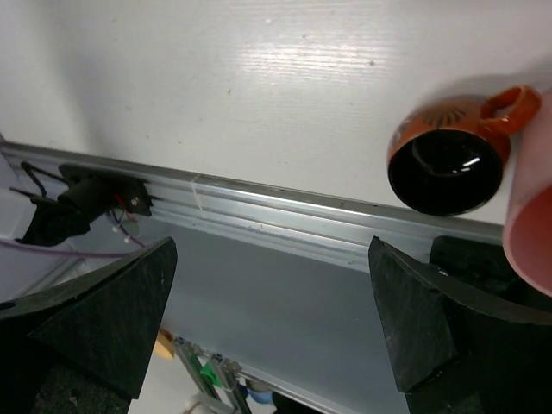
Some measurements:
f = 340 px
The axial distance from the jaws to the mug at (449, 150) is 12 centimetres.
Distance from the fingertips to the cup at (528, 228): 14 centimetres.
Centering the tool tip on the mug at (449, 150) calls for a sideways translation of 13 centimetres to the right.
